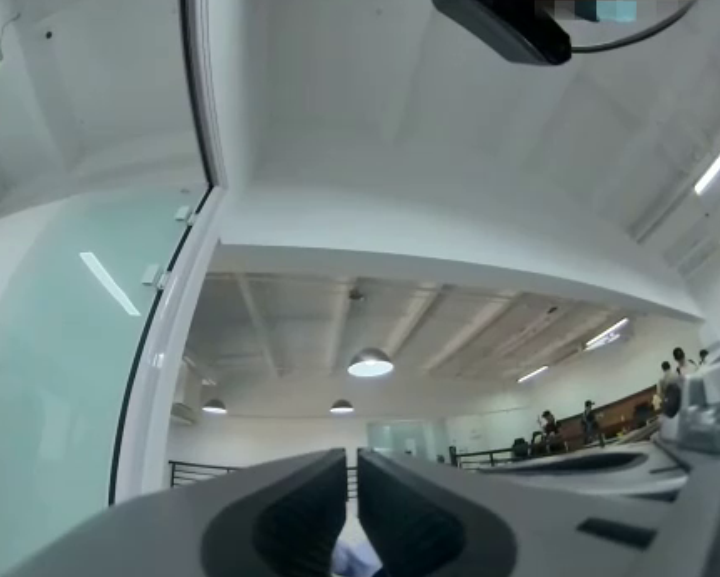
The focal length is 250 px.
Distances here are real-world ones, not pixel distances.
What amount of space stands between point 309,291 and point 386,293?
122.7 centimetres

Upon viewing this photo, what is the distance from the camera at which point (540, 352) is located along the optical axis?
18.334ft

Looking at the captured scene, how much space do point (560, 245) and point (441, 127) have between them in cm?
148.6

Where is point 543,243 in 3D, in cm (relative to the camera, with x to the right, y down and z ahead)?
(143.5, -39.2, 175.1)

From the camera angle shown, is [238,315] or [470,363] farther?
[470,363]

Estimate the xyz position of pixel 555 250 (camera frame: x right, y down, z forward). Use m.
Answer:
(1.546, -0.349, 1.740)

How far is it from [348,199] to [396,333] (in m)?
3.912

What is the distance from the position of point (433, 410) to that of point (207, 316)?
5.326m

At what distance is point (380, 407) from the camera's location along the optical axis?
5.421 m

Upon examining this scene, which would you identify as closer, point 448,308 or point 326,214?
point 326,214

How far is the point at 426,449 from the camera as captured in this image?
16.463ft

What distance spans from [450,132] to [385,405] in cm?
534.8

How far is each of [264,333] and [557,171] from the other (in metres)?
4.879

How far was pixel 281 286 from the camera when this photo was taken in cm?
356.6

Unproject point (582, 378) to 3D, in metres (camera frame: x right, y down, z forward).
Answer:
(5.419, 1.994, 4.697)

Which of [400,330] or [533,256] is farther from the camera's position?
[400,330]

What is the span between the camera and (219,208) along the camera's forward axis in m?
1.064

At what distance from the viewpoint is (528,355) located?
5.734 m

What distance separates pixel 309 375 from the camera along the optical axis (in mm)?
5608

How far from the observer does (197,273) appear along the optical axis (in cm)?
88.3

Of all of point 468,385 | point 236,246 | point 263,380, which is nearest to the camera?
point 236,246

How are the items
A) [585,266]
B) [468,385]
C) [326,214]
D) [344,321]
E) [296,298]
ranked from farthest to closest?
[468,385] > [344,321] > [296,298] > [585,266] > [326,214]

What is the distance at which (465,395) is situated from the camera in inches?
233.95
